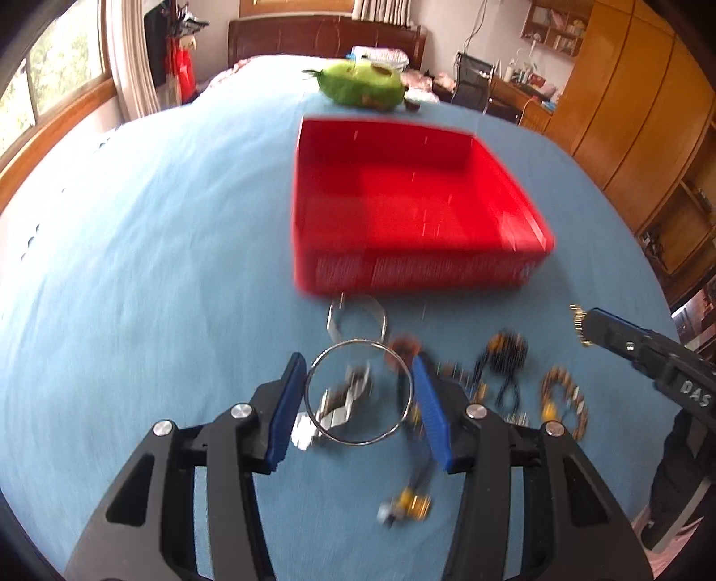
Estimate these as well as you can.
Q: The bedspread near (134, 268) or the green plush toy near (360, 83): which one is nearer the camera?
A: The bedspread, it seems.
Q: What distance separates the spot at pixel (383, 482) from the camera?
A: The camera is 16.4 centimeters from the spot at pixel (383, 482).
Q: Which one is deeper in the image, the spot at pixel (181, 173) or the spot at pixel (282, 341)?
A: The spot at pixel (181, 173) is the more distant one.
Q: what is distance of the red tray near (416, 273) to the camera
A: It's about 23.5 centimeters away.
